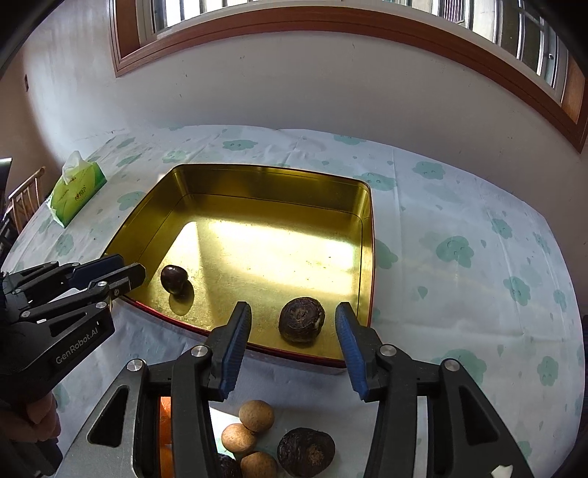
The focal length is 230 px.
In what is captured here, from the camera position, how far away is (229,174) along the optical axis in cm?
24.5

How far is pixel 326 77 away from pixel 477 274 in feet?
1.588

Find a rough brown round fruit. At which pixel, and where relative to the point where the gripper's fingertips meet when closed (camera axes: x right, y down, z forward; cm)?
(301,320), offset (0.5, 1.4, 2.7)

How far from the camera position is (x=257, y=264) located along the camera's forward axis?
215mm

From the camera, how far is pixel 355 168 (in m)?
0.322

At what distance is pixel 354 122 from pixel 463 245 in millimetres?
385

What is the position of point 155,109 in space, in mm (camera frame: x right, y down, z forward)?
(-484, -490, 570)

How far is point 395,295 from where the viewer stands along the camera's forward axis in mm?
193

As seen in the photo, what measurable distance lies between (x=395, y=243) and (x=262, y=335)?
168mm

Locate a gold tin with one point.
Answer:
(369, 238)

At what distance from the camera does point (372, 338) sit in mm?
84

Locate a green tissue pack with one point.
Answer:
(76, 191)

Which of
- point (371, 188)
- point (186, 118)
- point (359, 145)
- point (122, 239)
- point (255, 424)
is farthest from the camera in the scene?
point (186, 118)

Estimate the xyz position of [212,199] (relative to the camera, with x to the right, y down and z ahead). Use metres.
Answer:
(-0.104, -0.065, 0.274)

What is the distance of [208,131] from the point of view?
419 mm

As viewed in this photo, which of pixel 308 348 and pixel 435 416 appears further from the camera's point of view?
pixel 308 348

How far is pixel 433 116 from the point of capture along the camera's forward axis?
0.375 m

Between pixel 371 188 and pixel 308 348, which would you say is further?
pixel 371 188

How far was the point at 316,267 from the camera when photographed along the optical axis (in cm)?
21.3

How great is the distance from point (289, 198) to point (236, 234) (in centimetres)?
7.2

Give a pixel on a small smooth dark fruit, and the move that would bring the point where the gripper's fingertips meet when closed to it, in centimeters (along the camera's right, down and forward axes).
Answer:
(174, 277), offset (-10.6, -1.2, 5.0)
